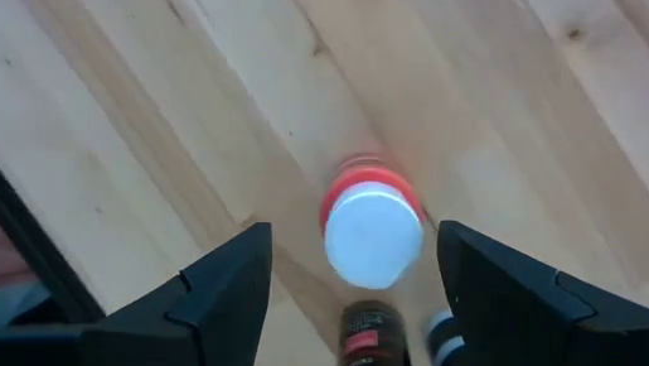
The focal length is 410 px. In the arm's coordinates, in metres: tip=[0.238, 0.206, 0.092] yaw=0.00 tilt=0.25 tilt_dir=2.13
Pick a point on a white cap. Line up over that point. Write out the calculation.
White cap: pixel (373, 227)
Going straight down, the gripper lands at: (365, 238)
Offset right in the picture ≈ 0.002 m
Offset up in the picture ≈ 0.003 m
Picture right, in the arm's axes = (cos(yaw), sin(yaw)) = (cos(0.00), sin(0.00)) = (1.000, 0.000)
Picture up, in the arm's axes = (-sin(yaw), cos(yaw)) = (0.000, 1.000)
Move = offset right · picture right + offset up · picture up = 0.002 · (1.000, 0.000) + 0.003 · (0.000, 1.000) = (0.002, 0.003) m
Target = tip + move = (0.238, 0.206) + (0.002, 0.003) = (0.240, 0.209) m
Length of the move = √(0.002² + 0.003²) = 0.004 m
Lined up before moving (within 0.02 m)? 0.004 < 0.02, so yes
